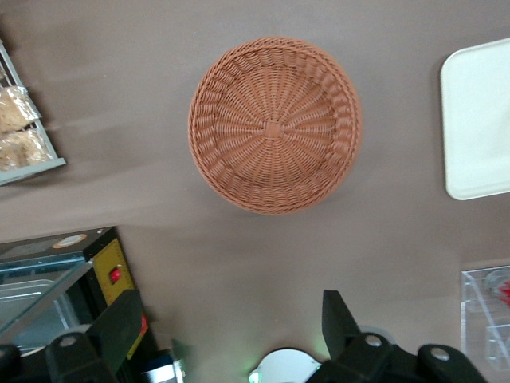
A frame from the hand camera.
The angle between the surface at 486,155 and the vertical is 89°.
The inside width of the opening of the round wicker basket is 0.275 m.
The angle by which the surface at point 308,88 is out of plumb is 88°.
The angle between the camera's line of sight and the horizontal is 73°.
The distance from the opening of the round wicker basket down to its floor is 0.046 m.
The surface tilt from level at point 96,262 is 89°.
